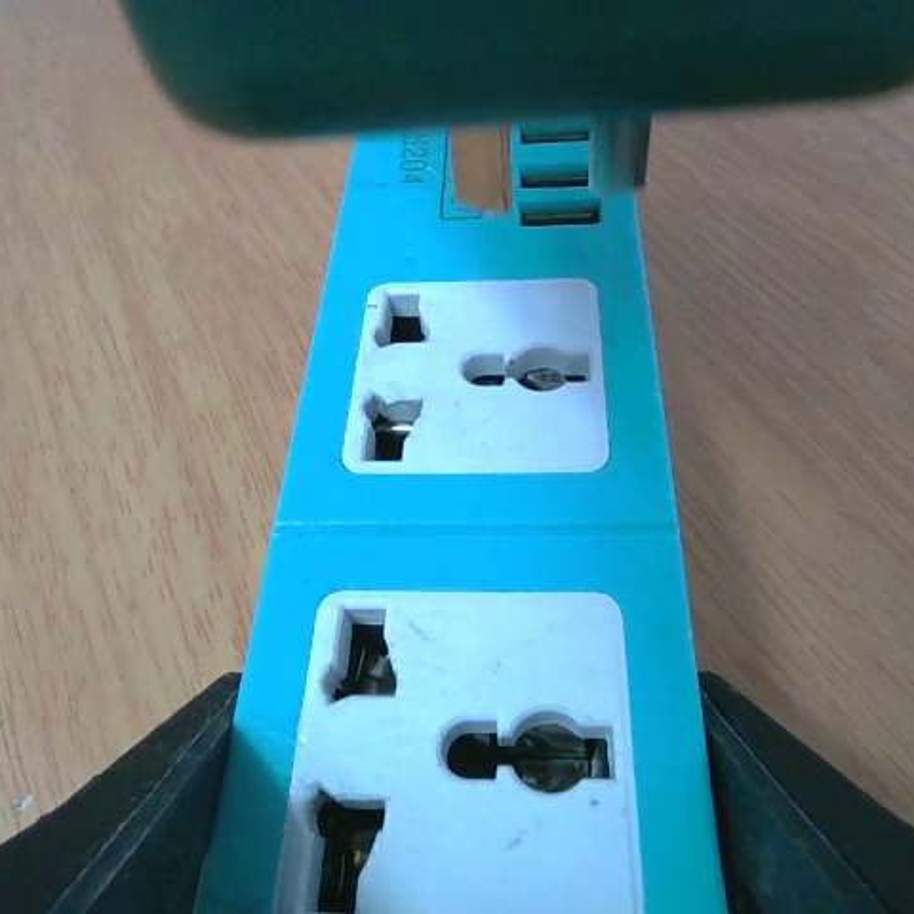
How far to the side of the end effector does the turquoise socket strip lie in cm? Return JSON. Positive means right.
Answer: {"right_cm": -1.3}
